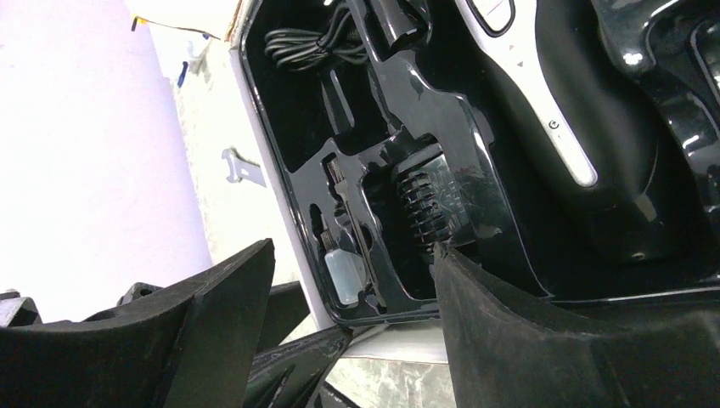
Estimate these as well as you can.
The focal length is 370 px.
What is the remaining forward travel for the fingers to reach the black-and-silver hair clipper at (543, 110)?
0.006 m
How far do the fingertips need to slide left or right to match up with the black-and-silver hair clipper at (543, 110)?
0.057 m to the right
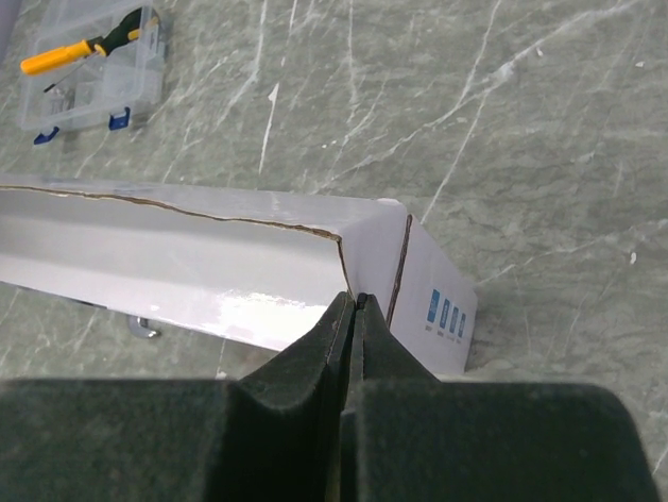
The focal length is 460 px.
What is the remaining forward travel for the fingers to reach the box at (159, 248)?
0.053 m
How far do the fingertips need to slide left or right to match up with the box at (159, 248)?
0.093 m to the left
